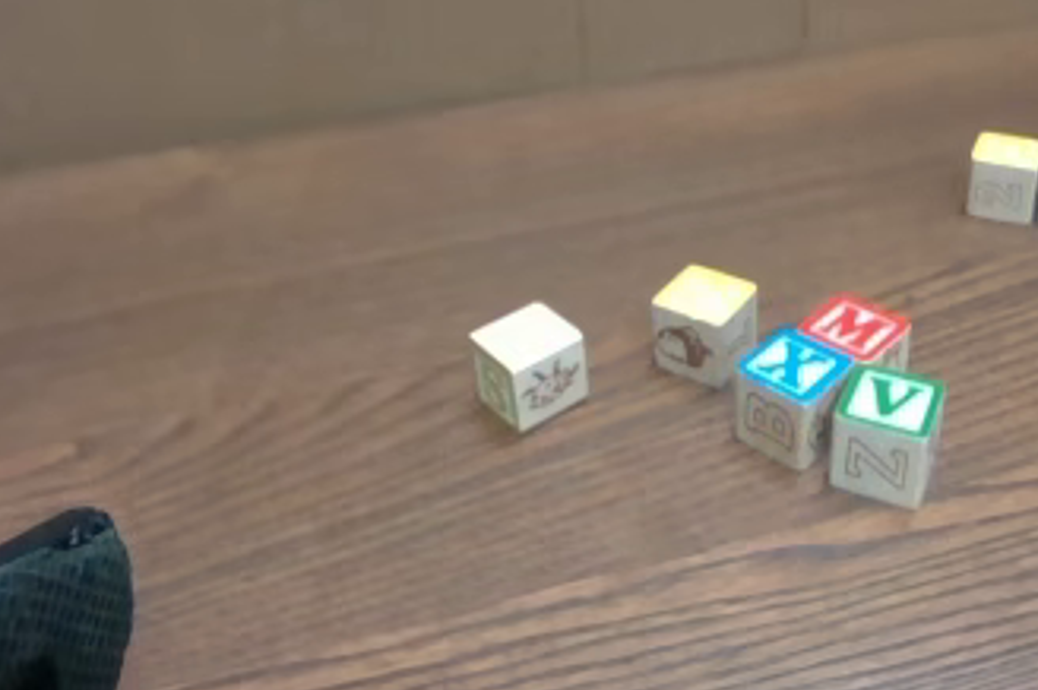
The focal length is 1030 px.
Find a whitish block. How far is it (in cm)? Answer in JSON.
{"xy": [530, 343], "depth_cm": 36.2}
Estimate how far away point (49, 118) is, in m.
0.578
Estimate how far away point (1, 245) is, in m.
0.497
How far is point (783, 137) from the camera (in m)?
0.567
